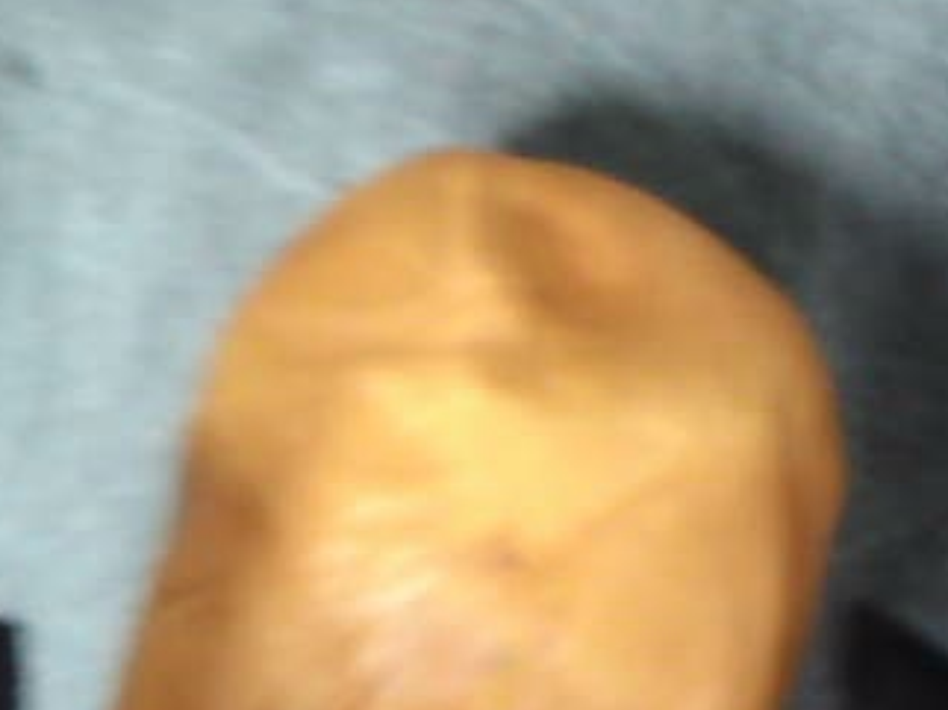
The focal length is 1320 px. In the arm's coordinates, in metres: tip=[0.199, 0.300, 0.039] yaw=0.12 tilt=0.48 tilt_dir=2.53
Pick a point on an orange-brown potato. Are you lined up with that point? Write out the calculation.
Orange-brown potato: pixel (478, 608)
Where the gripper would land: (438, 656)
Offset right in the image ≈ 0.015 m
Offset up in the image ≈ 0.014 m
Image right, in the arm's axes = (cos(yaw), sin(yaw)) = (cos(0.12), sin(0.12)) = (0.993, 0.120)
Image up, in the arm's axes = (-sin(yaw), cos(yaw)) = (-0.120, 0.993)
Move = offset right * image right + offset up * image up = 0.015 * (0.993, 0.120) + 0.014 * (-0.120, 0.993) = (0.013, 0.016) m
Target = tip + move = (0.199, 0.300) + (0.013, 0.016) = (0.212, 0.316) m
Distance to move = sqrt(0.013^2 + 0.016^2) = 0.021 m
Lined up (within 0.02 m)? 0.021 >= 0.02, so no
